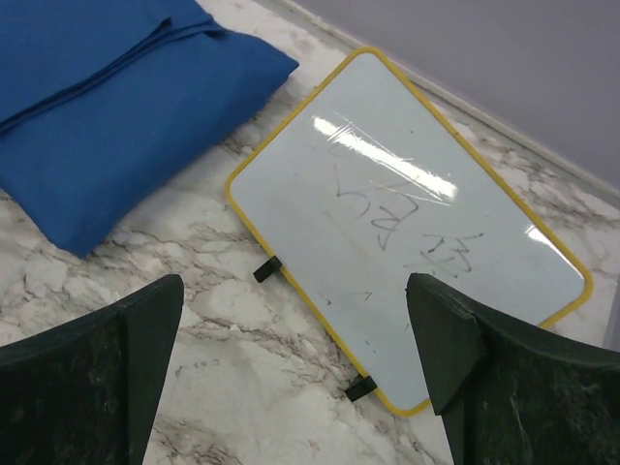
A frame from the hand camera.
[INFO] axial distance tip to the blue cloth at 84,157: 20 centimetres
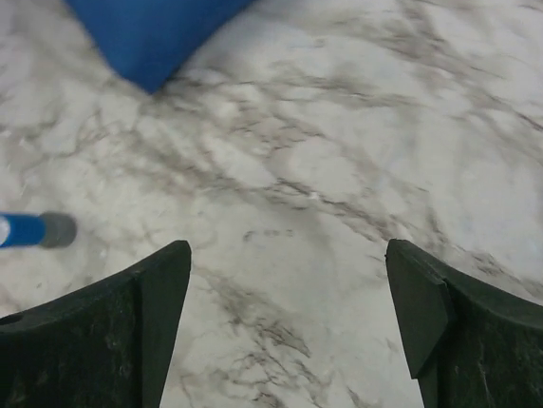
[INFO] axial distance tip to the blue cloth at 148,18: 20 centimetres
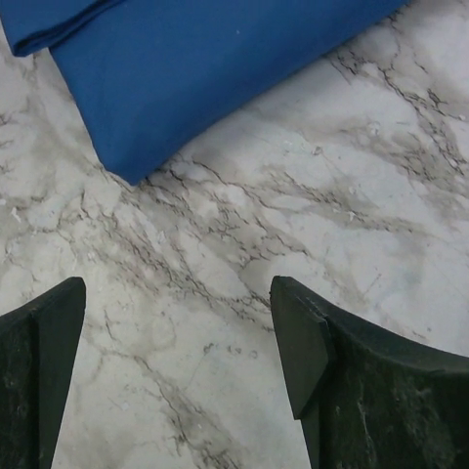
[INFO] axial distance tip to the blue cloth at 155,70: 19 centimetres
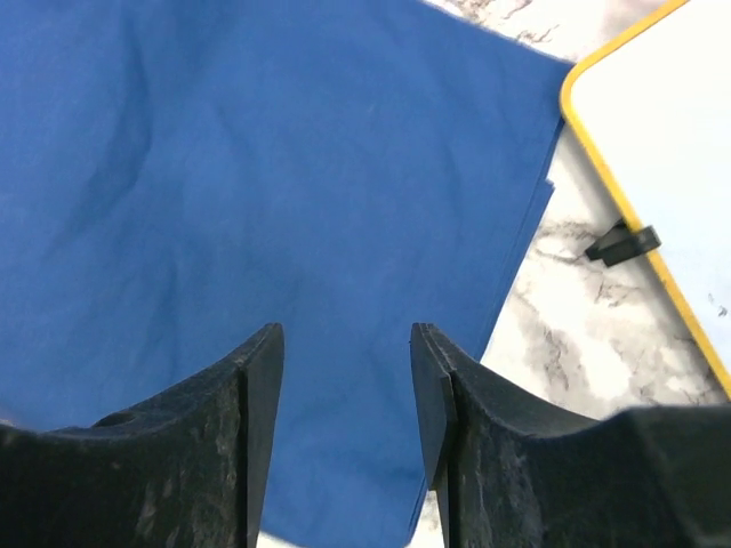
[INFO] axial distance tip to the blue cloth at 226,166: 13 centimetres
